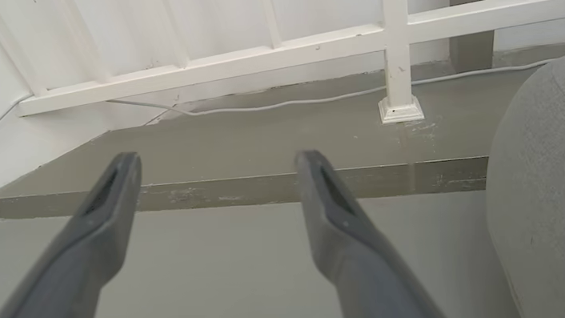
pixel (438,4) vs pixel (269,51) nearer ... pixel (269,51)
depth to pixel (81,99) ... 82.2 cm
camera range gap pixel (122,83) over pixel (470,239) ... 13.8 cm
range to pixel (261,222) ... 75.3 cm
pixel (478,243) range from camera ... 64.7 cm
